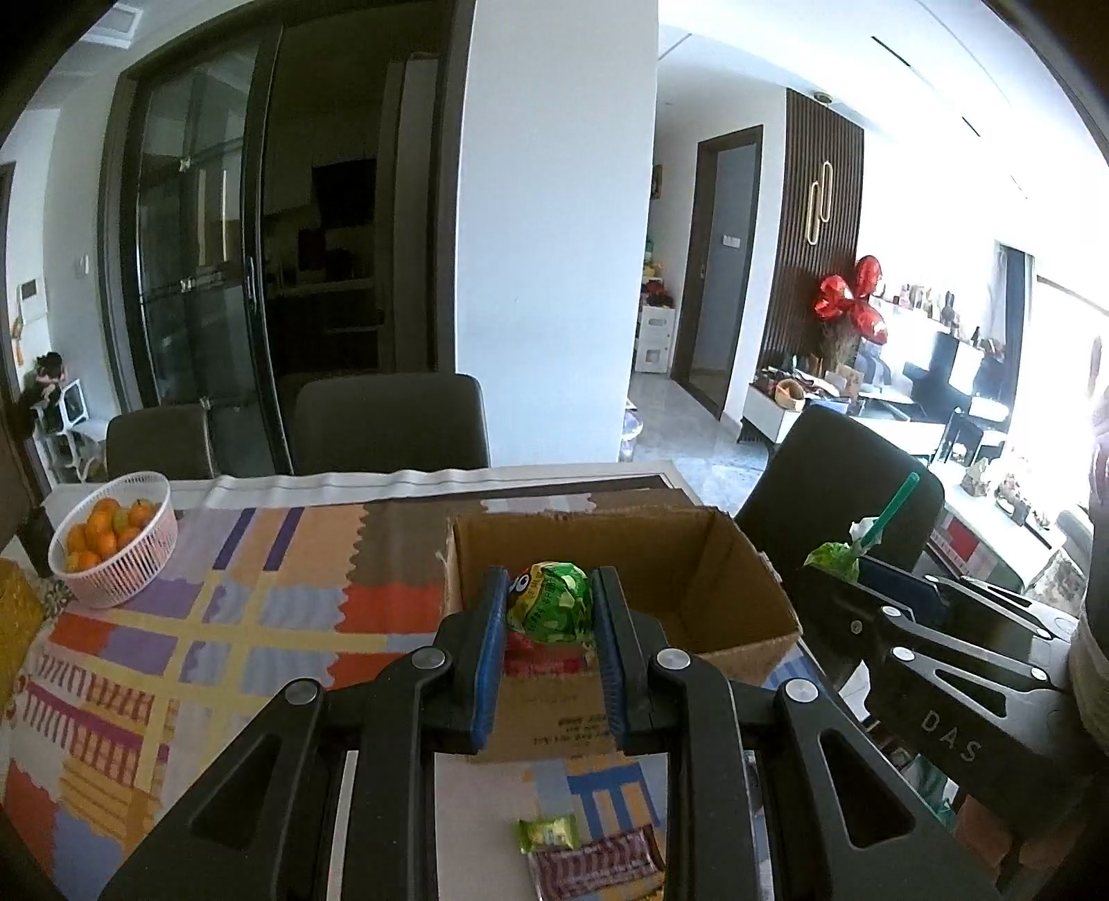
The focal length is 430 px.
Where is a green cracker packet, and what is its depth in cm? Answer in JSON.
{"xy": [548, 599], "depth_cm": 10.9}
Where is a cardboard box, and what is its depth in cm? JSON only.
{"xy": [687, 567], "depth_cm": 38.0}
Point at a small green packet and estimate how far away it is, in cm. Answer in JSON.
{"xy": [560, 830], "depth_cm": 22.6}
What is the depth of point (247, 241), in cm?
103.9
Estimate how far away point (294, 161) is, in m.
2.226
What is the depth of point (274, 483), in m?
0.597
